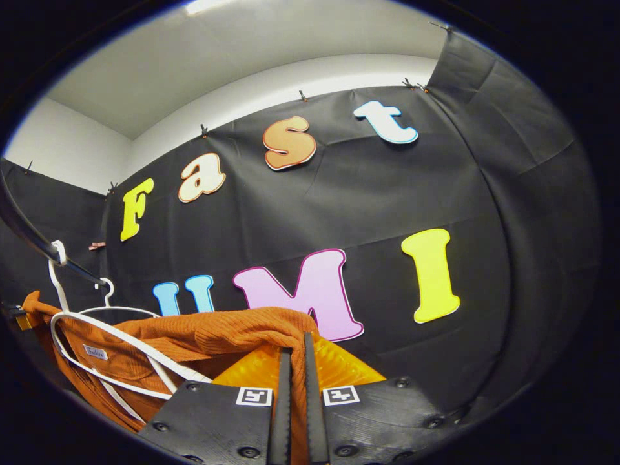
Prompt: Camera-to-surface at <240, 132> range (centimetres)?
Response: 74.4

Prompt: For the surface at <244, 169> and the surface at <177, 107>, whose distance to the camera is larger?
Response: surface at <177, 107>

Prompt: How far away from the viewer does the surface at <374, 121> sit (centimetres)?
Response: 65.0

Prompt: Estimate depth: the surface at <357, 122>. Answer in centimetres.
Response: 66.1

